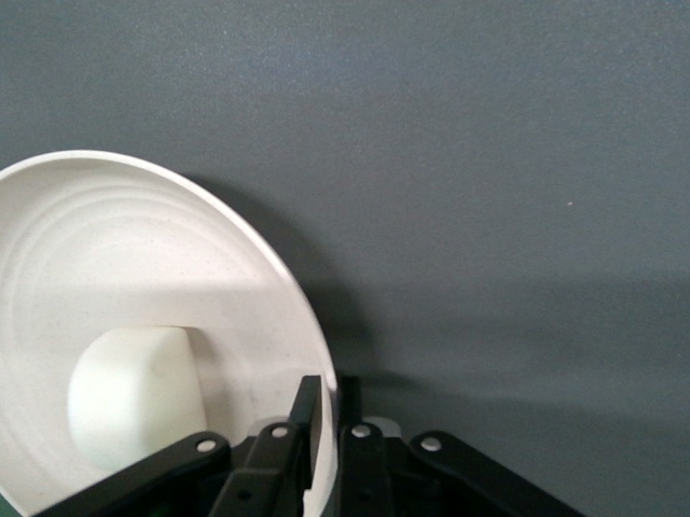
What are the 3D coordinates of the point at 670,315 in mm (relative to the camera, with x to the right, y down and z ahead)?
(109, 19, 139)

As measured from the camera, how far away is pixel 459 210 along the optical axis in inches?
5.82

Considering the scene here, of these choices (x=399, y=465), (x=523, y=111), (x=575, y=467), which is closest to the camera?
(x=399, y=465)

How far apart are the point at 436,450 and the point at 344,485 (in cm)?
2.9

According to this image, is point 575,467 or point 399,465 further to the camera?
point 575,467

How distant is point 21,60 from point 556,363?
248mm

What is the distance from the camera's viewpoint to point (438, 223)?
0.150 metres

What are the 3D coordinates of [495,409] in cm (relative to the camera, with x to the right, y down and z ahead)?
(5.7, 5.8, 16.0)

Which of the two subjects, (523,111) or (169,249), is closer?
(523,111)

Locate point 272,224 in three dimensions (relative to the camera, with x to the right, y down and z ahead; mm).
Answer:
(-30, -14, 165)

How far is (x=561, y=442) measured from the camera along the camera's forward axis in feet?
0.516

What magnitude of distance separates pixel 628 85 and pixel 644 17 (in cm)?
1.9

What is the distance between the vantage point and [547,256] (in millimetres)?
145

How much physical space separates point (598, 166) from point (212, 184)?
0.140 meters

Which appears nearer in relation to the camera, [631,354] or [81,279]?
[631,354]

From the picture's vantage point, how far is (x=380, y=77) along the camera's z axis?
144 mm

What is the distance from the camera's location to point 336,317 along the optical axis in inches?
6.59

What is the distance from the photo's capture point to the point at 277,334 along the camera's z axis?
172 millimetres

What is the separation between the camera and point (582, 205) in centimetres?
13.9

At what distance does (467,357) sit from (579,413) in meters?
0.045

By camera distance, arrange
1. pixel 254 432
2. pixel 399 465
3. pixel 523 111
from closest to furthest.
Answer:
pixel 399 465 < pixel 523 111 < pixel 254 432

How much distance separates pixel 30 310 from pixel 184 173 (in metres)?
0.108

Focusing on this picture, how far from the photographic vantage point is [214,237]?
6.60 inches
